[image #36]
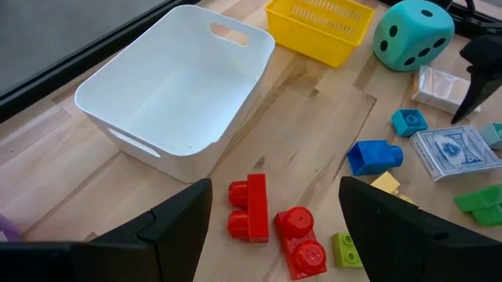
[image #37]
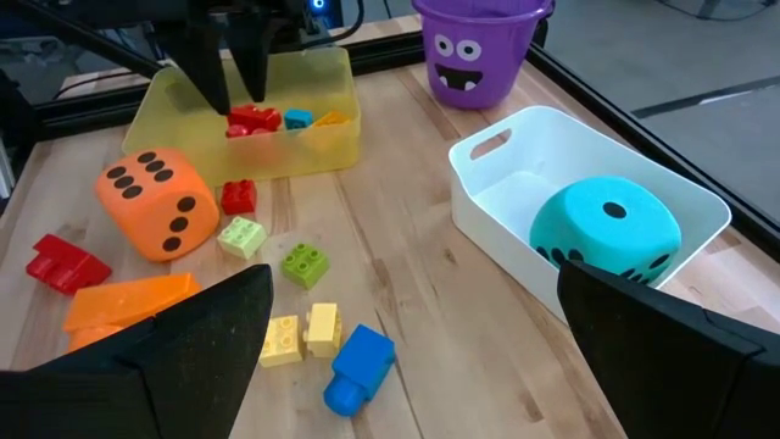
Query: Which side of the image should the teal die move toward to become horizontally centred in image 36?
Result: left
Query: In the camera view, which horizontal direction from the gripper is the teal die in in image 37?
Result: right
